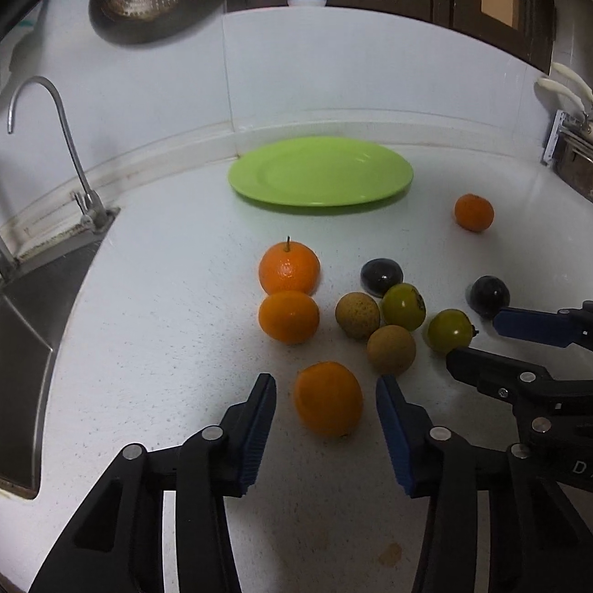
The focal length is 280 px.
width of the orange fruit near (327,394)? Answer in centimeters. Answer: Roughly 3.1 centimeters.
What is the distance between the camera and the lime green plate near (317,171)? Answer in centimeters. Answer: 31.1 centimeters.
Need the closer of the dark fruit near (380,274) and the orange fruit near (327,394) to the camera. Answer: The orange fruit is nearer.
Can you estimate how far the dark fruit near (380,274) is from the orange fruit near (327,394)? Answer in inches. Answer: It comes to 3.4 inches.
